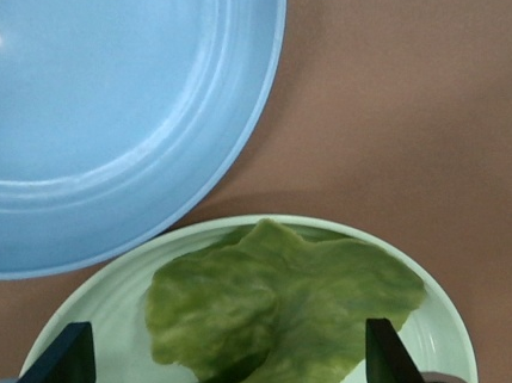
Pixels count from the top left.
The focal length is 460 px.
Q: Turned upside down by a half turn, would the image show the blue plate at [80, 22] in its right half?
A: Yes
Q: Would panning the wrist camera slightly right bring the blue plate at [80, 22] nearer the image centre?
A: No
